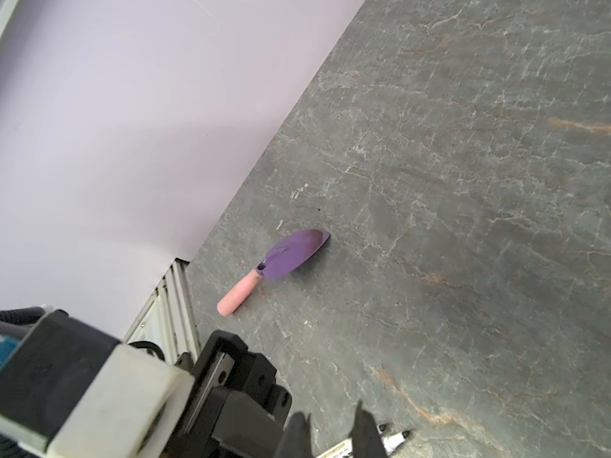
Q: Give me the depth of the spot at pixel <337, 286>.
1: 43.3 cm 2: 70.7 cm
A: 1
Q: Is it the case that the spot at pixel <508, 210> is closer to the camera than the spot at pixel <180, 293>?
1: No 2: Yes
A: 2
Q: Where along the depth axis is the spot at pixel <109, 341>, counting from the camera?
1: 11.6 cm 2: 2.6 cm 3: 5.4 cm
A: 1
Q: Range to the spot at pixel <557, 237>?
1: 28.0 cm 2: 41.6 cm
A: 1
